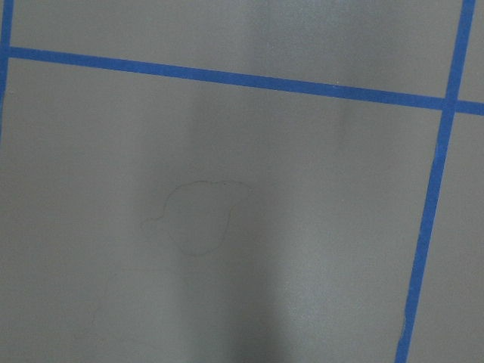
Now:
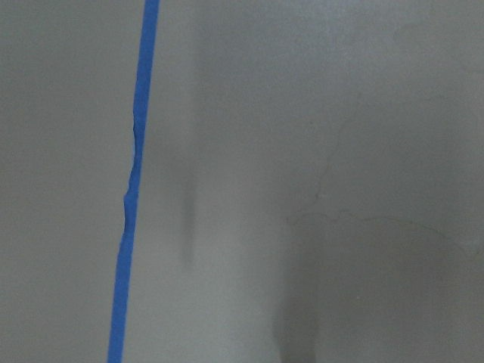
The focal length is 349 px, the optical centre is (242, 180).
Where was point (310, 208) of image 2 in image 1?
[89, 331]
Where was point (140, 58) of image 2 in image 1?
out of view
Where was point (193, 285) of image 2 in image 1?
out of view
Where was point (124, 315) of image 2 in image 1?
out of view
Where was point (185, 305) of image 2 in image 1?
out of view
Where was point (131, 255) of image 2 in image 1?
out of view
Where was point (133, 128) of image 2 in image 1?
out of view
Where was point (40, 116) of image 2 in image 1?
out of view
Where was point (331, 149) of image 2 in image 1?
[102, 296]
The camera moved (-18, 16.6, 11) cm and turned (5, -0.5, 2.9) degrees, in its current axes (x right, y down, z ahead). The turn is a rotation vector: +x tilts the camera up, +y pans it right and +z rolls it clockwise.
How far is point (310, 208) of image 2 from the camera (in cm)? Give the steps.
Match in image 1: (89, 331)
Lens distortion: small
Without the rotation = (89, 331) rotated by (-5, 0.5, -2.9) degrees = (95, 376)
Parallax in x = 95 − 310 = -215 px
Pixels from centre = 95 − 242 = -147 px
Depth = (focal length × move right − pixels from centre × move ahead) / parallax = (349 × (-18) − (-147) × 11) / (-215) = (-6282 − (-1617)) / (-215) = -4665 / (-215) = 21.7 cm
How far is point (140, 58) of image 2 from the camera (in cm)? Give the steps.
Match in image 1: out of view, so can't triangulate
Estimated depth ≈ 22.7 cm
